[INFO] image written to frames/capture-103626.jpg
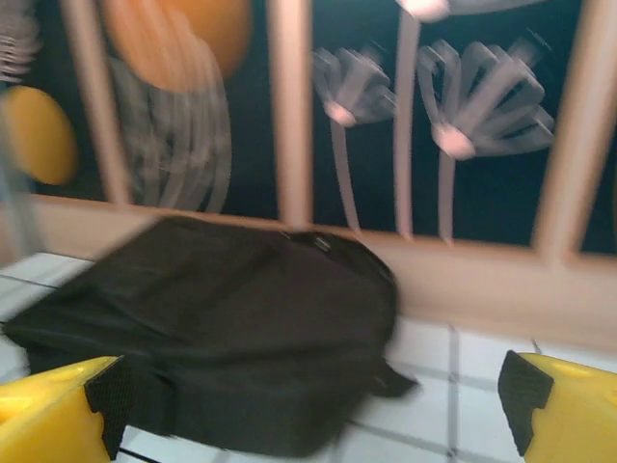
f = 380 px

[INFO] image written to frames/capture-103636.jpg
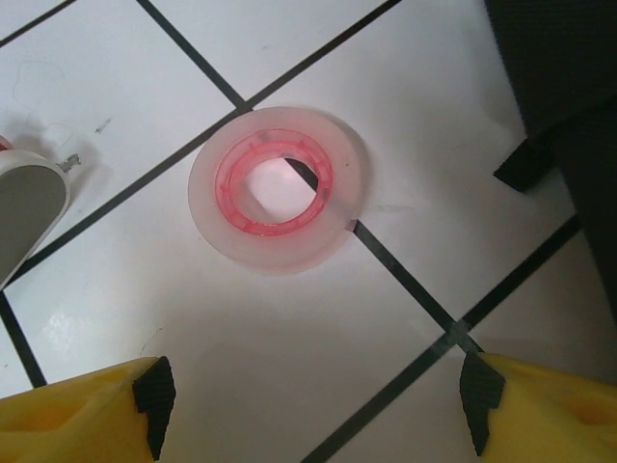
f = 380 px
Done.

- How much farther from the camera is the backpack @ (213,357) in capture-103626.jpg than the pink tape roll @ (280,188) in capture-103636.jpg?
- 0.201 m
